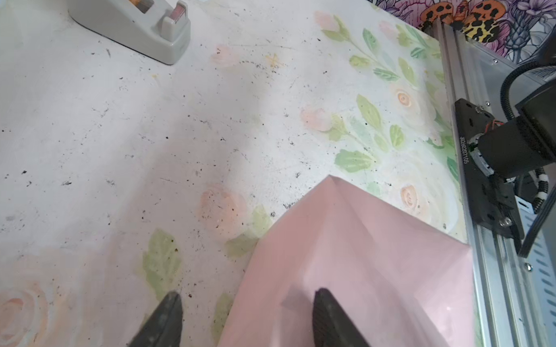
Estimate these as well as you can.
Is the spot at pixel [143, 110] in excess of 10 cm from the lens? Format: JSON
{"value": true}
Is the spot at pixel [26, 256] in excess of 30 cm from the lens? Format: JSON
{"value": false}
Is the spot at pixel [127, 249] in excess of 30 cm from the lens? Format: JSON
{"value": false}
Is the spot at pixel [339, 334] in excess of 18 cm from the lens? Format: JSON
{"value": false}
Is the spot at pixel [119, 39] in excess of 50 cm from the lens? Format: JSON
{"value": false}
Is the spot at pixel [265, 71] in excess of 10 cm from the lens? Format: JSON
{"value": true}
